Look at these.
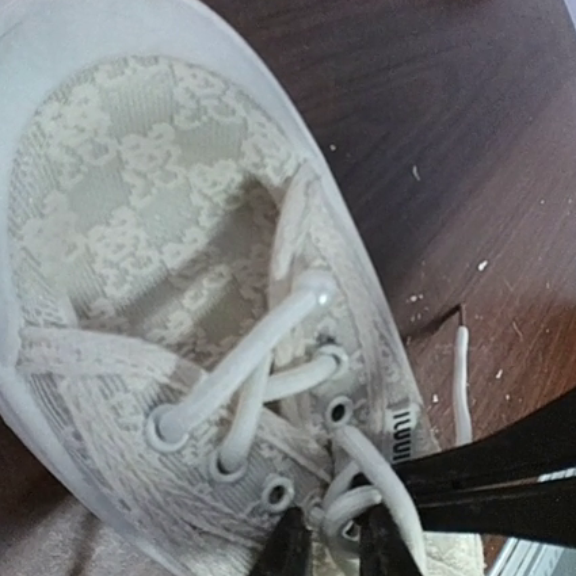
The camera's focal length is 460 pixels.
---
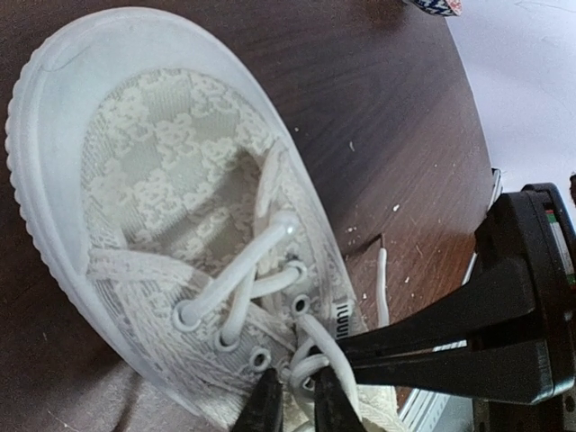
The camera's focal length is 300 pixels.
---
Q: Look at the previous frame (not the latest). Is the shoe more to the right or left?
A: left
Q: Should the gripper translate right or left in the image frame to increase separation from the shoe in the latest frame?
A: right
